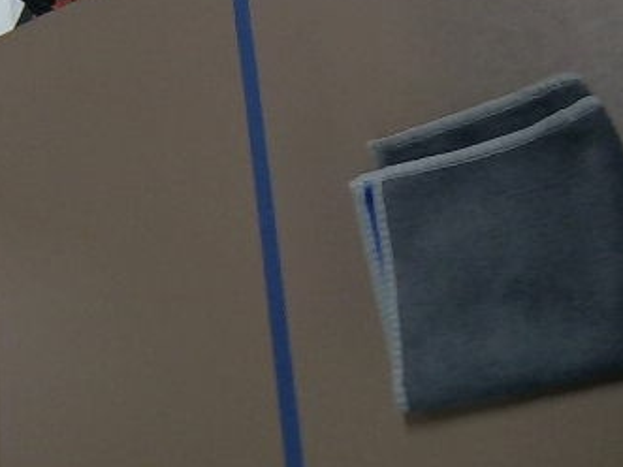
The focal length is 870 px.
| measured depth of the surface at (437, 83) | 432 millimeters |
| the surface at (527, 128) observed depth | 396 millimeters |
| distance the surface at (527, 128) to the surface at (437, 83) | 58 millimeters |
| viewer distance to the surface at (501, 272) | 383 millimeters |
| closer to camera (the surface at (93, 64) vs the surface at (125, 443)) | The surface at (125, 443) |
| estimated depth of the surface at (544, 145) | 391 millimeters |
